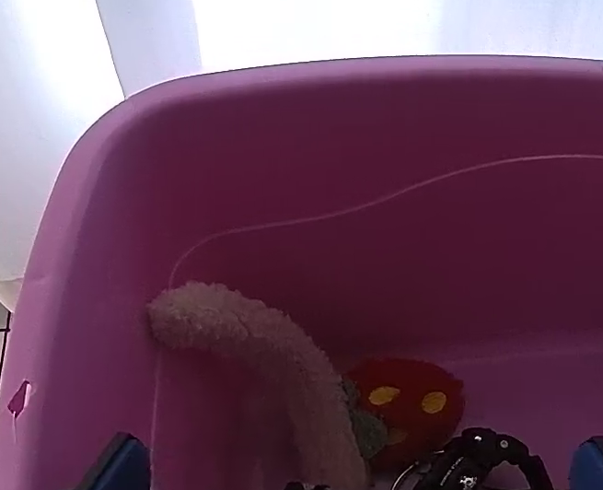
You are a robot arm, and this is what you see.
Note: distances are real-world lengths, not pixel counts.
[request] Say how far point 360,7 is from point 134,250.
[reply] Approx. 14.8 centimeters
[request] camera to point 528,407 longer than camera to point 360,7?
[reply] Yes
[request] Give me the direct distance from point 327,389 to point 175,186.
[reply] Approx. 11.7 centimeters
[request] Which is the more faraway one, point 175,186 or point 406,358?
[reply] Point 406,358
[request] Would you say point 327,389 lies more than 55 centimeters from where the camera is?
[reply] No
[request] Has point 134,250 got more than 40 centimeters of space between it and the camera?
[reply] No
